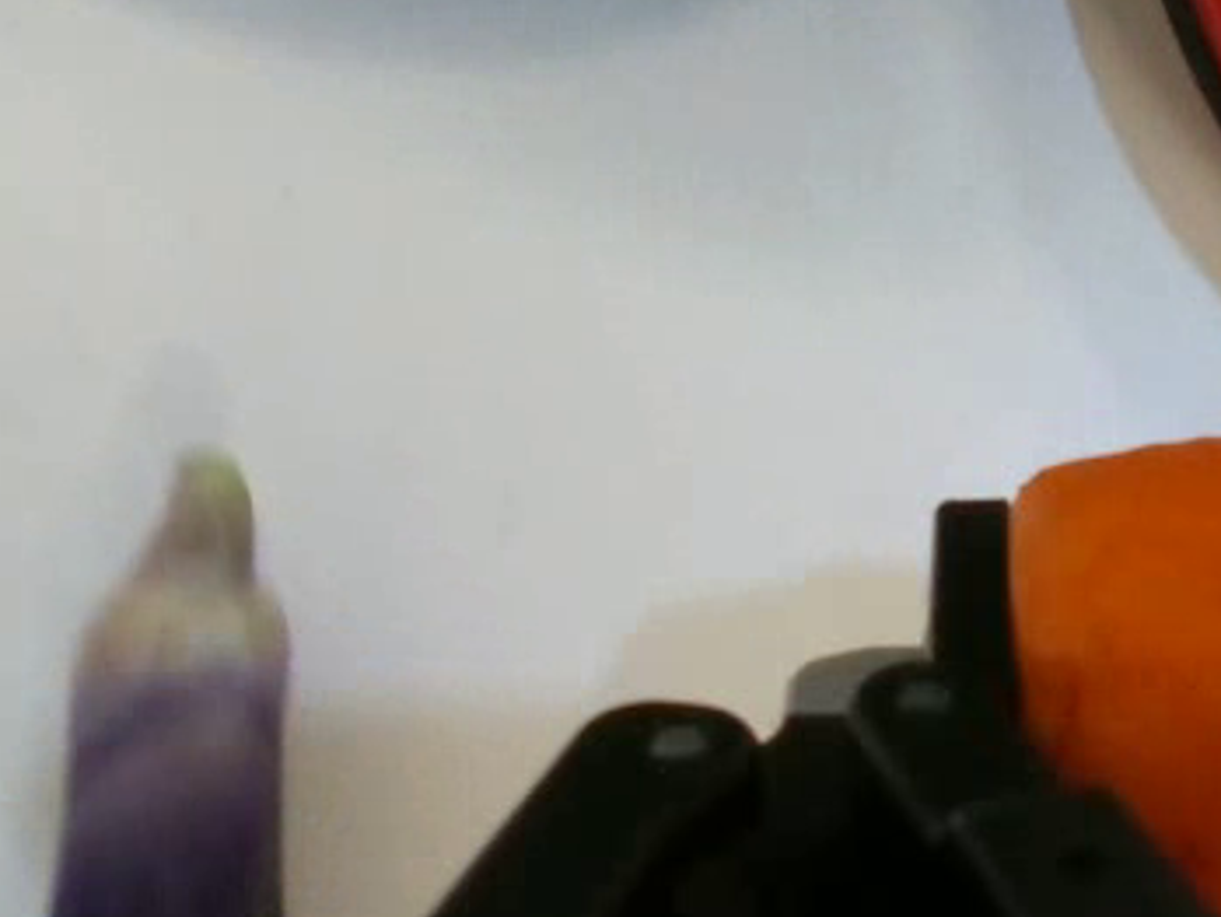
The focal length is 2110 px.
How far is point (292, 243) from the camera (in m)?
0.35
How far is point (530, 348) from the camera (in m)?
0.35
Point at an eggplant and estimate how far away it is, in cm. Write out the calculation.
Pixel: (169, 803)
Edges: (67, 766), (280, 767)
Apparent span = sqrt((280 - 67)^2 + (767 - 766)^2) = 213 px
Actual span: about 2.9 cm
Distance from the camera = focal length * actual span / apparent span = 2110 * 2.9 / 213 = 28.7 cm
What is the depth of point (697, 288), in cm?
34.8
